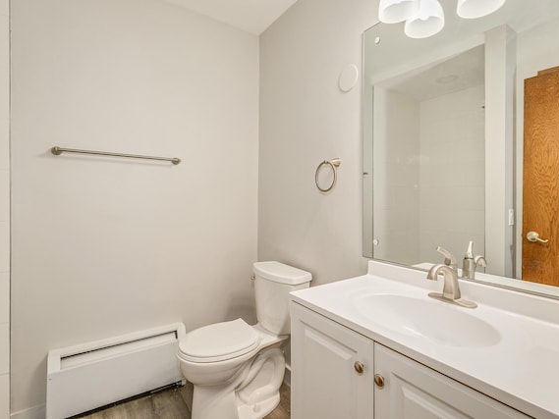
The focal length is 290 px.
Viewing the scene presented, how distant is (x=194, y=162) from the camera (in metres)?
1.93

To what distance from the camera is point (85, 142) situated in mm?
1594

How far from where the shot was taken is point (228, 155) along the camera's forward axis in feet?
6.80

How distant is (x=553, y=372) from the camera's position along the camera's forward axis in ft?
1.97

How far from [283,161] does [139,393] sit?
164 centimetres

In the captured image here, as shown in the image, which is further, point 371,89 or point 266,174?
point 266,174

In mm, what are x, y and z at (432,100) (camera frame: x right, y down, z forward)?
(635, -452, 1183)

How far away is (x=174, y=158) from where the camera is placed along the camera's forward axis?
1.84 meters

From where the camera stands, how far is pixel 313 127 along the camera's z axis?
1677 mm

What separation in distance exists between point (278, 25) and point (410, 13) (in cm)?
107

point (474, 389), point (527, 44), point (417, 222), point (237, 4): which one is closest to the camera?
point (474, 389)

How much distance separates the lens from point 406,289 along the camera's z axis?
1.15 meters

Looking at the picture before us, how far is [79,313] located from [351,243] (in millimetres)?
1541

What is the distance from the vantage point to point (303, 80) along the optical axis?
1.76 meters

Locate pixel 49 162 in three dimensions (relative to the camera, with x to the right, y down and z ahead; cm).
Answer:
(-121, -25, 151)

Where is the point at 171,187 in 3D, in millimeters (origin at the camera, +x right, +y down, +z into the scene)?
(-700, -140, 1853)

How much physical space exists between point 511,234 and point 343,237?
2.32 feet

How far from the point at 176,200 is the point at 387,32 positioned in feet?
4.92

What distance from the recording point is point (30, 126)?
4.79ft

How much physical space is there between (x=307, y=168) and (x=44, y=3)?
162 centimetres

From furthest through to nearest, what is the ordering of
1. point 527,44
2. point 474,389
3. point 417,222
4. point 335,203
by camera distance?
point 335,203 > point 417,222 > point 527,44 > point 474,389

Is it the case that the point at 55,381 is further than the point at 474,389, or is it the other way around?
the point at 55,381

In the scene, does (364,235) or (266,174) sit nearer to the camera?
(364,235)
